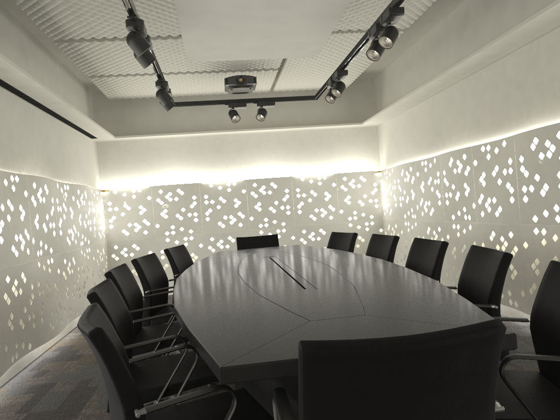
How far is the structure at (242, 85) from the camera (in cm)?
507.1
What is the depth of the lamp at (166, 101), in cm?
403.3
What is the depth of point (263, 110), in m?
4.725
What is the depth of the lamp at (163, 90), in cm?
381.1
